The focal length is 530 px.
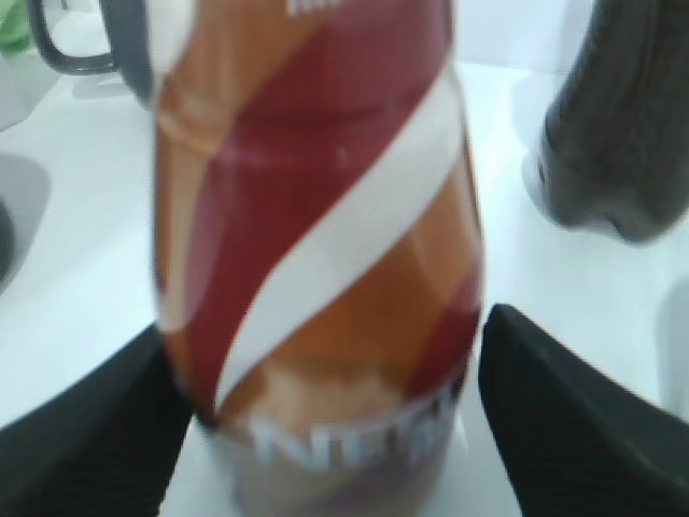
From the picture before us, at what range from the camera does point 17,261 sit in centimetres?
18.0

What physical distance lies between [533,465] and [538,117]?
173 millimetres

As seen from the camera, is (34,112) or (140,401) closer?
(140,401)

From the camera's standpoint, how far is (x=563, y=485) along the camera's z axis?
0.083m

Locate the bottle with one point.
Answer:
(324, 215)

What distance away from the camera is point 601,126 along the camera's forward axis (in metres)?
0.164

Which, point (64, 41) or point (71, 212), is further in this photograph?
point (64, 41)

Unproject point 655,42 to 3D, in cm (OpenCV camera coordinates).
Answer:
(8.2, -5.2, 14.2)

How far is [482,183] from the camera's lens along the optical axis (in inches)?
7.89

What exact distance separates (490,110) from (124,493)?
20.6 centimetres

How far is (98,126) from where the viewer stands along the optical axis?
0.774 ft

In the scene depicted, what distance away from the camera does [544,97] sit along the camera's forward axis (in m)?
0.246

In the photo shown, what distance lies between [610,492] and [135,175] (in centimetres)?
19.3

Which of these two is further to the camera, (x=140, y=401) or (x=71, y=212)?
(x=71, y=212)

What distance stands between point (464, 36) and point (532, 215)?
0.127 meters

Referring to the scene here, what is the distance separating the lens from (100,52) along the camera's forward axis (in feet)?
0.969

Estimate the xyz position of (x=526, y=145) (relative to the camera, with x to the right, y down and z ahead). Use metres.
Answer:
(0.073, -0.038, 0.216)

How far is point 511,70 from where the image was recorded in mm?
269
